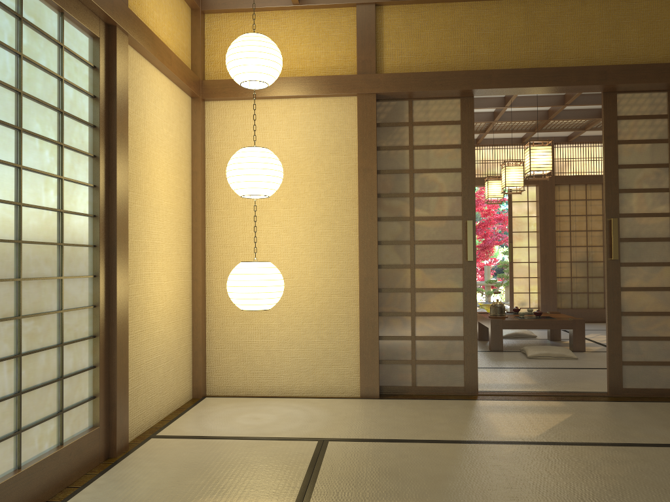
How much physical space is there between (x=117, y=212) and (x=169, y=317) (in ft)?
3.48

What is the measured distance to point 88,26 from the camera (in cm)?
280

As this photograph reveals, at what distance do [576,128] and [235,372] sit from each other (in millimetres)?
6561

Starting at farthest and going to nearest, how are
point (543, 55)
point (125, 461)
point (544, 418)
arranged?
point (543, 55) → point (544, 418) → point (125, 461)

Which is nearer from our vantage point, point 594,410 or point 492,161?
point 594,410

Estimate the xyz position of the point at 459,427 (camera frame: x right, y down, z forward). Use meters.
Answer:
(0.73, 1.04, 3.41)

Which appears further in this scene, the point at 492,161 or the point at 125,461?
the point at 492,161

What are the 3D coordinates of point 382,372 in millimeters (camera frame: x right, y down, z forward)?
(359, 918, 4387)

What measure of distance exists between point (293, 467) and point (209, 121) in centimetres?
271

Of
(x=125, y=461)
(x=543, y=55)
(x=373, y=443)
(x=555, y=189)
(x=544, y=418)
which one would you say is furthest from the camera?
(x=555, y=189)

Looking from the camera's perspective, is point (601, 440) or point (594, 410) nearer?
point (601, 440)

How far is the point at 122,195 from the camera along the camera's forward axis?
3.06 metres

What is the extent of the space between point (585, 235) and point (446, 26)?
6157mm

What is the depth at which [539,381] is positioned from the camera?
15.5 feet

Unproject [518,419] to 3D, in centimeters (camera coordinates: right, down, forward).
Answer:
(113, 104, 359)

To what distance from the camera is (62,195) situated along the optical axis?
2.60 metres

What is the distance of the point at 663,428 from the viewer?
336cm

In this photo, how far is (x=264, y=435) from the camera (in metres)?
3.29

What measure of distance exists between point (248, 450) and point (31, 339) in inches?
48.3

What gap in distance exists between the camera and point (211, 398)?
166 inches

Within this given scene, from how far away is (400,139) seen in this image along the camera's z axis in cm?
441

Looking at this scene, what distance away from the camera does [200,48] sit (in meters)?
4.33

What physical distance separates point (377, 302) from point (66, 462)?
2298 millimetres
